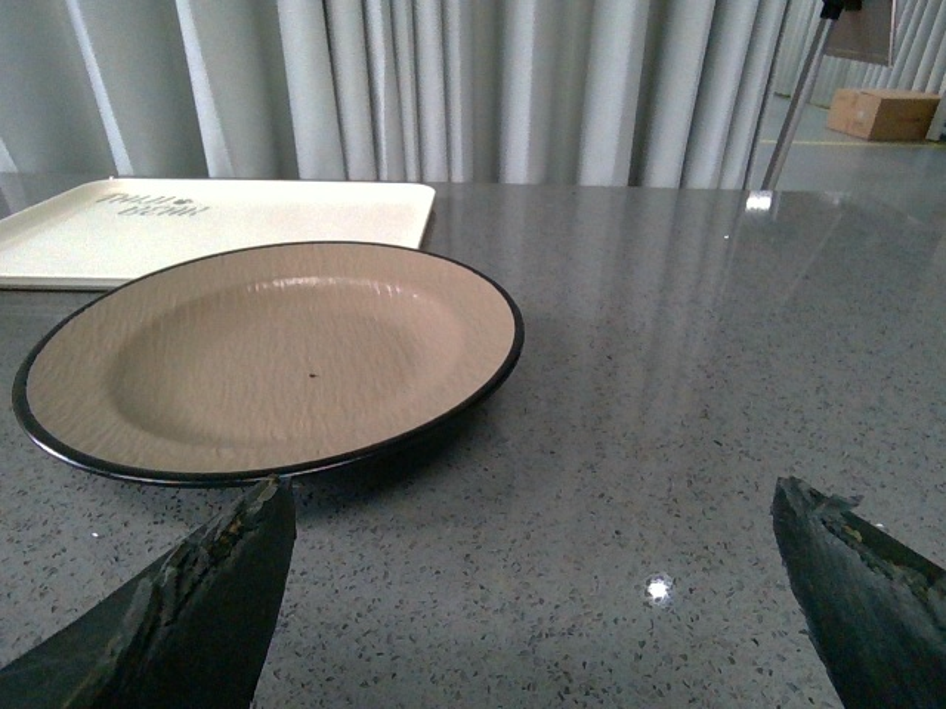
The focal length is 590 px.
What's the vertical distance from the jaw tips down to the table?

About 10.6cm.

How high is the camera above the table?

About 17.7cm.

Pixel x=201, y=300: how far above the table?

About 3.7cm.

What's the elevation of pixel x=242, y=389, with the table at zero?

About 2.0cm.

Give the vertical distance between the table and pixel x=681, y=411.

About 0.0cm.

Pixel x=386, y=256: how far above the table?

About 4.8cm.

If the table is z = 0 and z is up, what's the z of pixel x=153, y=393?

About 2.6cm.

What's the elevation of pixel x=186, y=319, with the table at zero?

About 3.3cm.

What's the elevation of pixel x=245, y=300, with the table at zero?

About 3.1cm.

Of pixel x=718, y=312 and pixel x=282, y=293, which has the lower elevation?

Pixel x=718, y=312.

